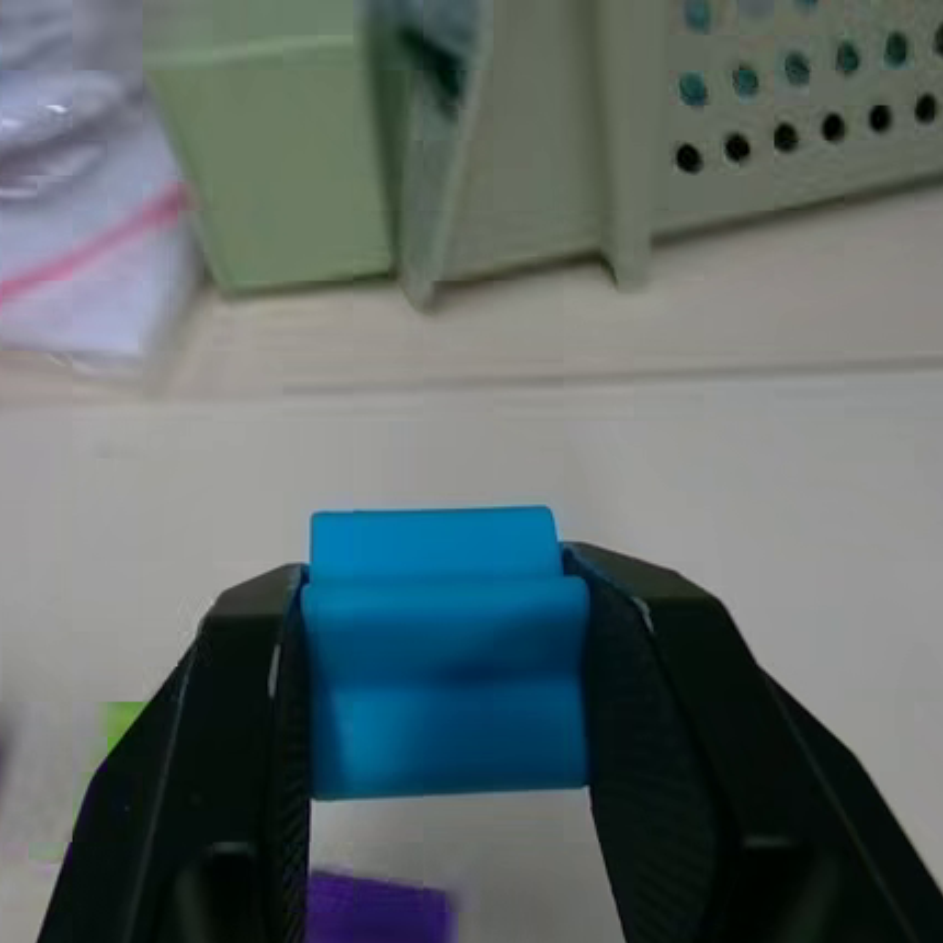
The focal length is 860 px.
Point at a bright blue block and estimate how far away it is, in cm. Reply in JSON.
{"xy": [437, 648], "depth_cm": 8.4}
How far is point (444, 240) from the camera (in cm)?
27.4
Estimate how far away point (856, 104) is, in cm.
27.6
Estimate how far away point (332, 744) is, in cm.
8.7
